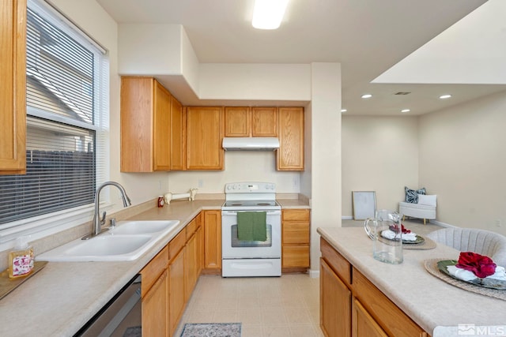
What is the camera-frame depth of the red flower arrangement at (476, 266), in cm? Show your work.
Edges: (457, 259), (495, 271)
Physical span parallel to the image plane ≈ 15.7 cm
Span in the image = √((495 - 457)² + (271 - 259)²) = 40 px
Focal length ≈ 220 px
Depth = focal length · physical span / span in the image = 220 · 15.7 / 40 = 86.3 cm
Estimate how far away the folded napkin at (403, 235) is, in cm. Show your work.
Edges: (381, 234), (417, 237)
Physical span parallel to the image plane ≈ 17.7 cm
Span in the image = √((417 - 381)² + (237 - 234)²) = 36 px
Depth = focal length · physical span / span in the image = 220 · 17.7 / 36 = 108.2 cm
